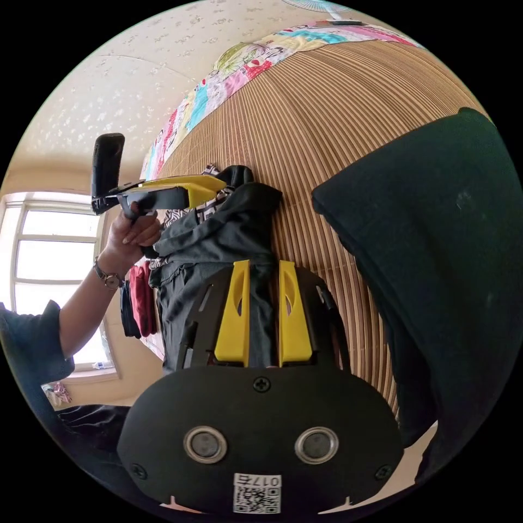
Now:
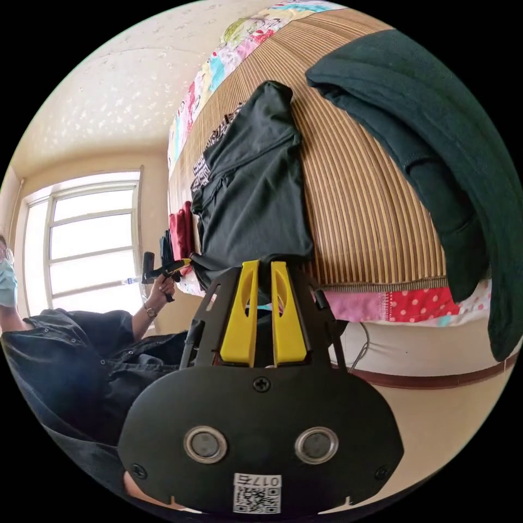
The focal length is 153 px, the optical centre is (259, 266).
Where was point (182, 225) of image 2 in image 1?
[142, 290]
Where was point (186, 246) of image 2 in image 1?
[145, 314]
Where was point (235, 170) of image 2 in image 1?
[194, 265]
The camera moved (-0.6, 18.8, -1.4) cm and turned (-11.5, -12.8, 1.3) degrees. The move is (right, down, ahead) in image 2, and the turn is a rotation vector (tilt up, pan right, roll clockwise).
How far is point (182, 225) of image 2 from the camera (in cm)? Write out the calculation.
In image 1: (142, 290)
Lens distortion: too large to triangulate
Estimated depth ≈ 67.1 cm
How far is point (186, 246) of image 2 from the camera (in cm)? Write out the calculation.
In image 1: (145, 314)
Lens distortion: too large to triangulate
Estimated depth ≈ 66.8 cm
